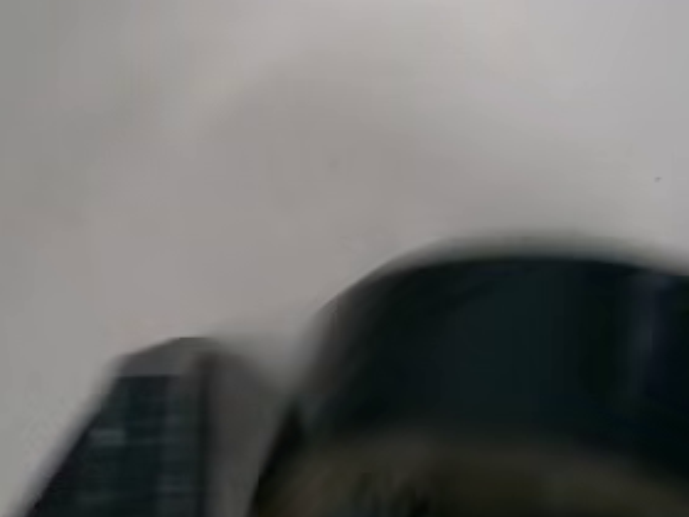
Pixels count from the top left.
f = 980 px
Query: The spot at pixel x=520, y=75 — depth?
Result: 11 cm
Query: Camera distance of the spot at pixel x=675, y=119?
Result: 11 cm
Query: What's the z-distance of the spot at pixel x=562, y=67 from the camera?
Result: 11 cm
